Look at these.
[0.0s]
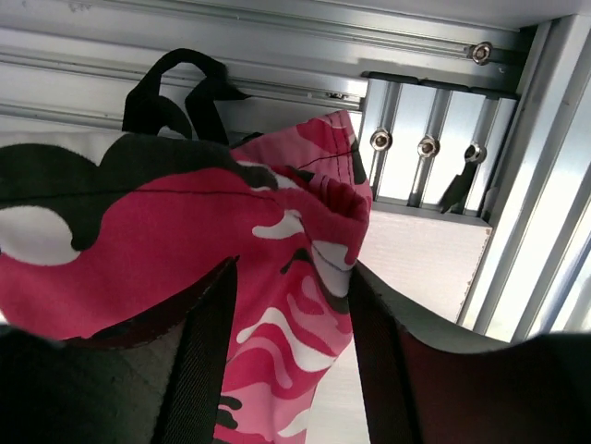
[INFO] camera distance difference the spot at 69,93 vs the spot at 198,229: 6 cm
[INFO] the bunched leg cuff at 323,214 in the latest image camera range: 14 cm
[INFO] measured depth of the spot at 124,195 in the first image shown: 14 cm
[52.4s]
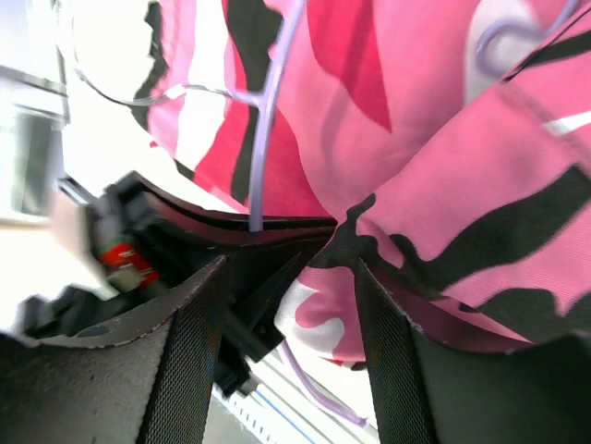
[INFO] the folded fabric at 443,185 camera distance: 15 cm
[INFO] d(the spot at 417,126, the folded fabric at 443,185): 6 cm
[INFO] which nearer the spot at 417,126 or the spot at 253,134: The spot at 417,126
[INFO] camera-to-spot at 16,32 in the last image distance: 47 cm
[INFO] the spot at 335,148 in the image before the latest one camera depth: 16 cm
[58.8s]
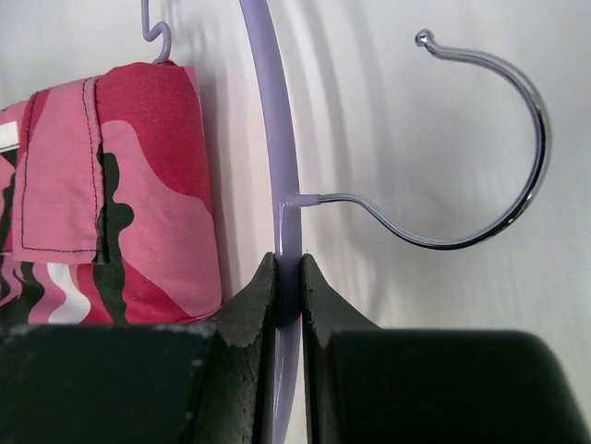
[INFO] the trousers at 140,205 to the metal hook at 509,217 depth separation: 4 cm
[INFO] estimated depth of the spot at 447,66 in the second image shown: 19 cm
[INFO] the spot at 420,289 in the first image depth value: 24 cm
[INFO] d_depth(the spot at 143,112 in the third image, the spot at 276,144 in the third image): 5 cm
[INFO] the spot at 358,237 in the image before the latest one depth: 16 cm
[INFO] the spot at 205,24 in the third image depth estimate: 21 cm
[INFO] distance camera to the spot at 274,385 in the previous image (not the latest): 38 cm
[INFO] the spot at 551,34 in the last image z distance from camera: 12 cm
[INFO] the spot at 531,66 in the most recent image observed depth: 13 cm
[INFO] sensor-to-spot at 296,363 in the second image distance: 35 cm
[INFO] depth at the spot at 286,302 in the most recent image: 12 cm
